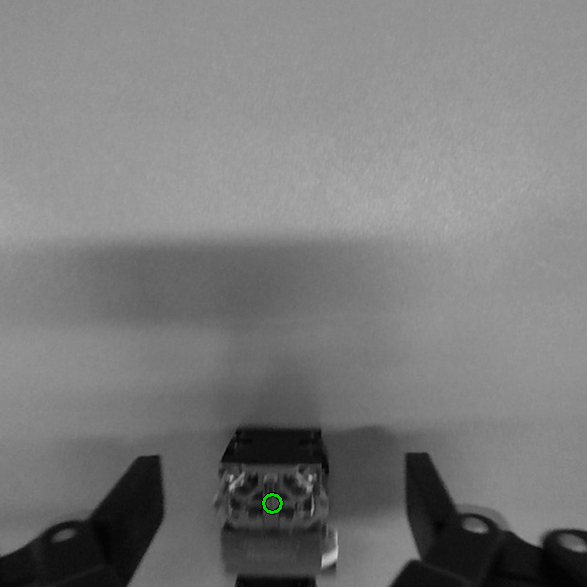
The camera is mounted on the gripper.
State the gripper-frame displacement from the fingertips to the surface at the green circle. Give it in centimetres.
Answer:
Left: 0.2 centimeters; down: 0.1 centimeters; back: 2.1 centimeters
